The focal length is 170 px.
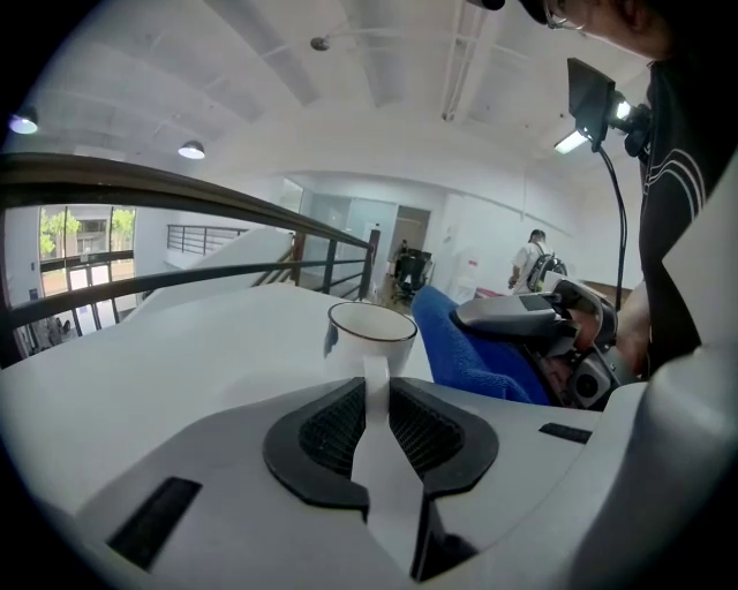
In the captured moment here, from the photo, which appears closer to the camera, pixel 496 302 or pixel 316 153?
pixel 496 302

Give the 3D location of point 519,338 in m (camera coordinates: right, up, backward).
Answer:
(0.115, -0.035, -0.114)

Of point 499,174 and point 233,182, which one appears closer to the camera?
point 499,174

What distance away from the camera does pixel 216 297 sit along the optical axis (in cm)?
32.3

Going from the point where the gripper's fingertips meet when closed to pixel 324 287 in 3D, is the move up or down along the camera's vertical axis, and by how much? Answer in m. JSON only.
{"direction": "up", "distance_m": 0.106}

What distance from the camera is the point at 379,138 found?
2.450 metres

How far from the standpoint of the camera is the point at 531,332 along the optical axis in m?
0.110

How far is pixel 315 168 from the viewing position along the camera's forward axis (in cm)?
273.5

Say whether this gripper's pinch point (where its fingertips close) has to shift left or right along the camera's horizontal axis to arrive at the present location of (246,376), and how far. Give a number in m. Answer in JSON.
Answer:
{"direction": "left", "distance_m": 0.160}

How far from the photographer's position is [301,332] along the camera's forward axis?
30.1cm

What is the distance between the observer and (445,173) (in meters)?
2.427

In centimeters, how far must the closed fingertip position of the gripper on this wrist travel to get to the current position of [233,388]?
17.3

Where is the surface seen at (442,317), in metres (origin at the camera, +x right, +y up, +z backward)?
(0.060, -0.021, -0.149)

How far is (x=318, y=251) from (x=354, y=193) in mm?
1945

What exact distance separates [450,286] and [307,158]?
357.4 centimetres

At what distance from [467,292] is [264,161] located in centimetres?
476.4

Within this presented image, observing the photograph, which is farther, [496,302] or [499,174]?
[499,174]

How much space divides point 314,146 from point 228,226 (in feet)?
9.426

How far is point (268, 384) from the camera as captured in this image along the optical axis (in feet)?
0.562

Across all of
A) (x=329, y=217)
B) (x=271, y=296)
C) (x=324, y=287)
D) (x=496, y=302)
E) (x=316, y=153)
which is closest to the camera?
(x=496, y=302)

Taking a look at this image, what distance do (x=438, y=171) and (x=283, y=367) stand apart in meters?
3.302

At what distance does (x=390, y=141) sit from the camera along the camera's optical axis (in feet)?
7.987

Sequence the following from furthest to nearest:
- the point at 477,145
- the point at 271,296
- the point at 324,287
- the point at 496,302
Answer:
the point at 477,145
the point at 324,287
the point at 271,296
the point at 496,302

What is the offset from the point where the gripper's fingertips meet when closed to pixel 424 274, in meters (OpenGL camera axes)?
(1.193, 0.520, -3.961)

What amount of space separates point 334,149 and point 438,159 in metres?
1.842

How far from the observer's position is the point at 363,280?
2.901m

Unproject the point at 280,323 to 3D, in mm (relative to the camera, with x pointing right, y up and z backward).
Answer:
(-180, -56, -309)
